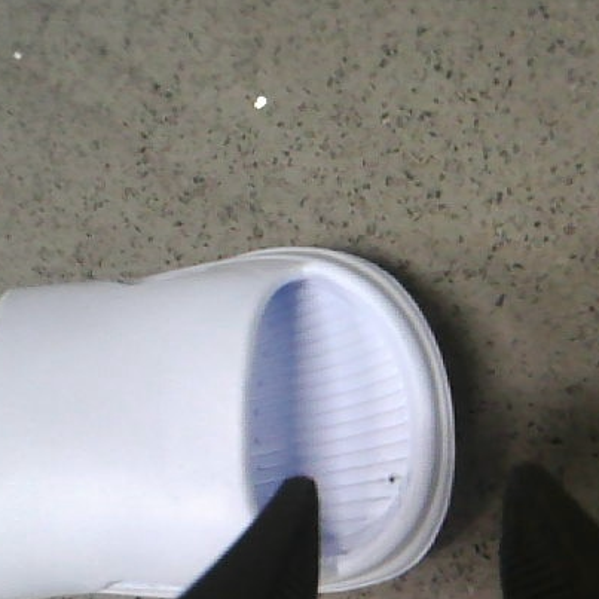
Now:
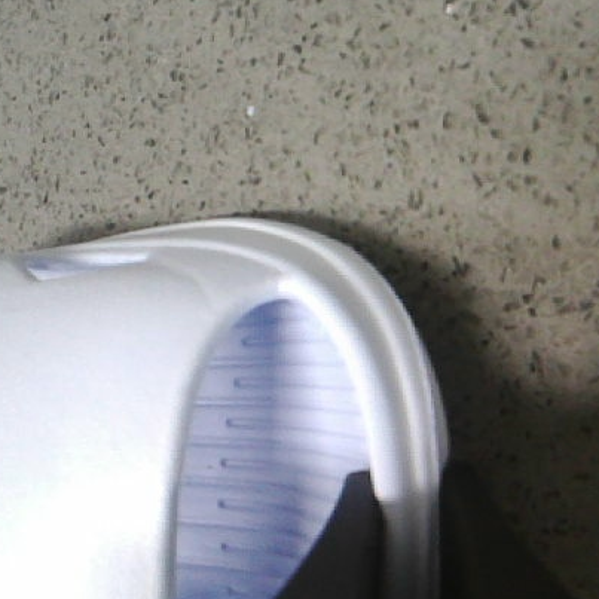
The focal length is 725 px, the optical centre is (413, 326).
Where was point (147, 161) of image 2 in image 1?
[176, 236]
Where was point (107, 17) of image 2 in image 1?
[143, 149]
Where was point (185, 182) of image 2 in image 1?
[205, 245]
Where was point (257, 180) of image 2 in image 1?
[260, 236]
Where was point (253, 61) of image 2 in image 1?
[255, 164]
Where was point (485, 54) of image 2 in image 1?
[408, 142]
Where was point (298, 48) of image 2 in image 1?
[286, 153]
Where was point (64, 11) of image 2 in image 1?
[107, 149]
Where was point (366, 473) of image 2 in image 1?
moved
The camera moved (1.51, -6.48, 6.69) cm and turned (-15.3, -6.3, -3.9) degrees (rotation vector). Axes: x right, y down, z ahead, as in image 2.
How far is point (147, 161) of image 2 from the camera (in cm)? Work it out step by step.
Same point in image 1: (176, 236)
Lens distortion: small
Without the rotation = (176, 236) rotated by (15.3, 6.3, 3.9) degrees = (261, 19)
Disparity in y = 19 - 161 = -142 px
Pixels from centre = 19 - 326 = -307 px
Depth = (focal length × move down - pixels from centre × move ahead) / disparity = (725 × (-6.48) - (-307) × 6.69) / (-142) = (-4698 - (-2053.83)) / (-142) = -2644.17 / (-142) = 18.6 cm
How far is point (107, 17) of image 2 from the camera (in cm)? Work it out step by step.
Same point in image 1: (143, 149)
Lens distortion: small
Without the rotation = (143, 149) rotated by (15.3, 6.3, 3.9) degrees = (227, -83)
Disparity in x = 227 - 107 = 120 px
Pixels from centre = 227 - 413 = -186 px
Depth = (focal length × move right - pixels from centre × move ahead) / disparity = (725 × 1.51 - (-186) × 6.69) / 120 = (1094.75 - (-1244.34)) / 120 = 2339.09 / 120 = 19.5 cm
